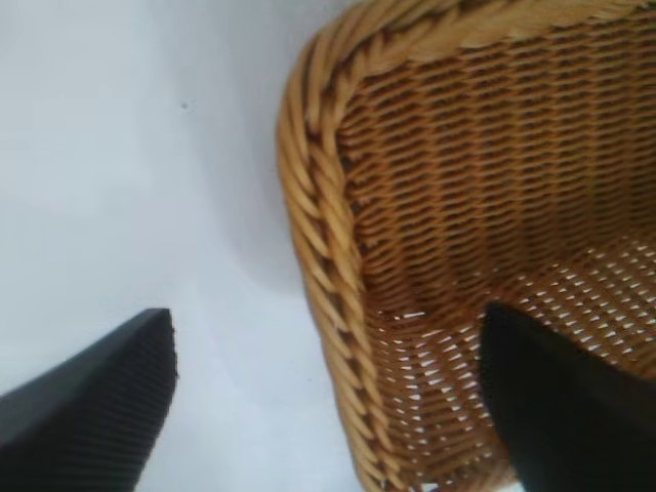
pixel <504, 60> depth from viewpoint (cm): 22.3
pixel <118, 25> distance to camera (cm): 19.2
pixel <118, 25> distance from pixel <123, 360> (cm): 14.2
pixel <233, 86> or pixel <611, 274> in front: pixel <233, 86>
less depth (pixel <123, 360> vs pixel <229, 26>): pixel <123, 360>
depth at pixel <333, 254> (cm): 14.4
